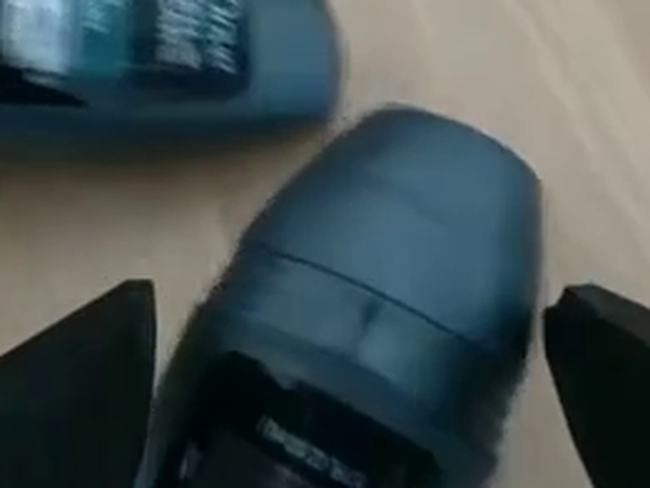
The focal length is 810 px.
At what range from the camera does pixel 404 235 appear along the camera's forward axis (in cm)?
10.4

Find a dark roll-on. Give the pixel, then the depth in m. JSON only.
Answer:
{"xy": [327, 394], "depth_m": 0.095}

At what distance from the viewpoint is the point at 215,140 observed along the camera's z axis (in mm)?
143

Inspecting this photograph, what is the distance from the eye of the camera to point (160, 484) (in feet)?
0.322

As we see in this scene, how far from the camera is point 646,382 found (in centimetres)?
8.7

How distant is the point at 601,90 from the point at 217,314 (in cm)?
10.5

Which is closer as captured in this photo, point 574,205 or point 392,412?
point 392,412

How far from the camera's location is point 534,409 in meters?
0.145

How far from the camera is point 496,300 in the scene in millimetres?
107

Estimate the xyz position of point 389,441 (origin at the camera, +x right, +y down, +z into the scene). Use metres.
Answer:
(0.007, 0.022, 0.095)

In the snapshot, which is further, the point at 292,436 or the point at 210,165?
the point at 210,165

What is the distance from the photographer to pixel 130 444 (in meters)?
0.095

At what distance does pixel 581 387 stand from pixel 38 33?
0.299 ft

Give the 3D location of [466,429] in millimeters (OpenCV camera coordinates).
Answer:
(17, 22, 101)

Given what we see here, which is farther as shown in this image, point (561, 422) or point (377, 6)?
point (377, 6)

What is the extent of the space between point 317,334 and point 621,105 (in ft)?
0.335

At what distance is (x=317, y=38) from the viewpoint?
14.5cm
